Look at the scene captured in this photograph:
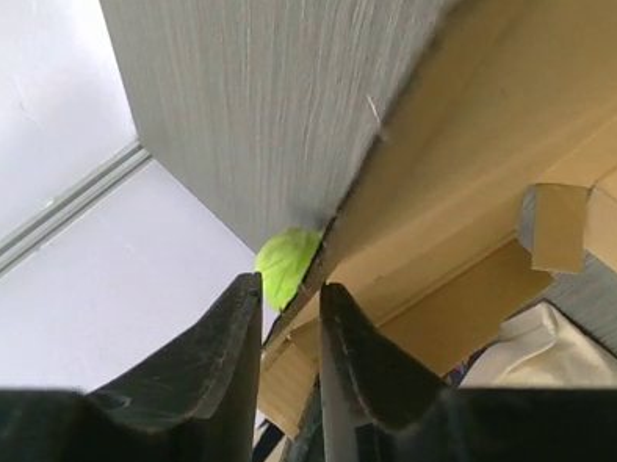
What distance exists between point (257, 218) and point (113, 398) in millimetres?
617

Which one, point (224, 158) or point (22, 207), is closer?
point (224, 158)

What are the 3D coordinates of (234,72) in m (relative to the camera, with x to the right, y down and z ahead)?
(-0.060, -0.129, 0.495)

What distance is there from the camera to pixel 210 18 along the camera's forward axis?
1.512 feet

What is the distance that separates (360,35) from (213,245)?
560 millimetres

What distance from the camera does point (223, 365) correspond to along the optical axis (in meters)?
0.092

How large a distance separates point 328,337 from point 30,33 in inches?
24.07

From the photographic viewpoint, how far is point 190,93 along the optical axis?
0.590 meters

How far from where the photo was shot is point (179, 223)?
87.7 cm

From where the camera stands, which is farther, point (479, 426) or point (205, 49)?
point (205, 49)

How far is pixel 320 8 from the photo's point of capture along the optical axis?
1.177 feet

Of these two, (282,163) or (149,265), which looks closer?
(282,163)

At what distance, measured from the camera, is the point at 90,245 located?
0.848 meters

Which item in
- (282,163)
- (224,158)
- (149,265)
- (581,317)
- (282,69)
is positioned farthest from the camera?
(149,265)

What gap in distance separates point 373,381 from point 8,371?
0.801 m

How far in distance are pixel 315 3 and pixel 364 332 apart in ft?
0.963

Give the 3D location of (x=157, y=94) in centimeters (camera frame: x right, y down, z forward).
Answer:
(-16.4, -14.8, 65.9)

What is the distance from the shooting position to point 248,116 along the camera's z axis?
0.531 metres

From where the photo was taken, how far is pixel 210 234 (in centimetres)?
87.5

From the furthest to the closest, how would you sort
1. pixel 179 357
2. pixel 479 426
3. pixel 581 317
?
pixel 581 317, pixel 179 357, pixel 479 426

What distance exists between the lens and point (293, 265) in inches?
20.58

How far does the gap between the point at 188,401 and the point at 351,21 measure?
30.7cm

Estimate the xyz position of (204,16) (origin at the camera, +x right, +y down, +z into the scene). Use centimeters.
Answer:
(-8.0, -16.4, 46.5)
